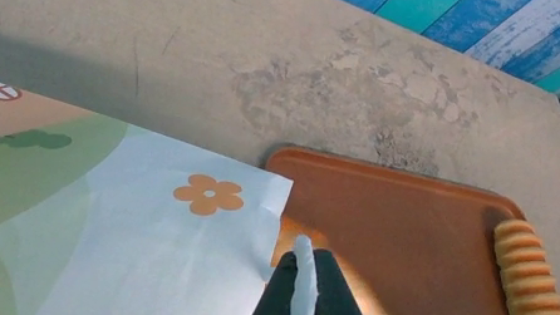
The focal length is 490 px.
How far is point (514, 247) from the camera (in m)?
0.55
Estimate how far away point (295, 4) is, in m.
0.60
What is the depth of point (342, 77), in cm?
58.2
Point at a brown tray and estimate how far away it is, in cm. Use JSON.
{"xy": [414, 232], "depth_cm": 51.7}
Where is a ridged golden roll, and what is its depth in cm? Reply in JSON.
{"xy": [536, 310], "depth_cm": 51.2}
